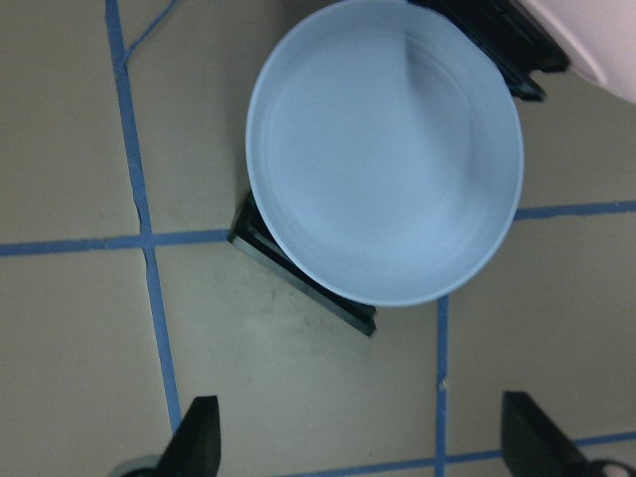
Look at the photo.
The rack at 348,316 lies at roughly 314 mm from the camera.
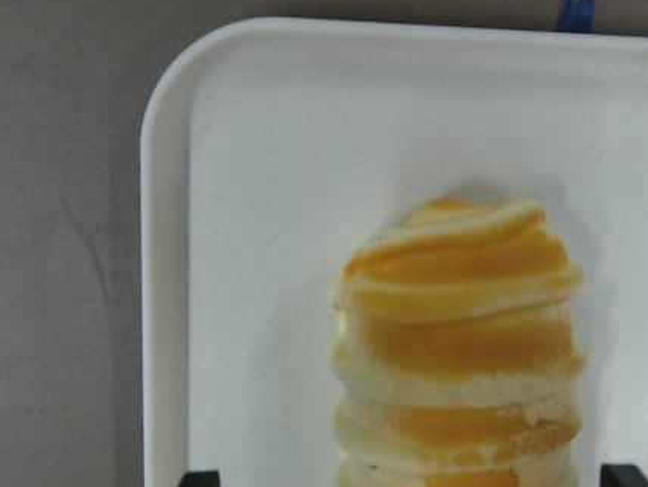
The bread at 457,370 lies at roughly 166 mm from the camera.
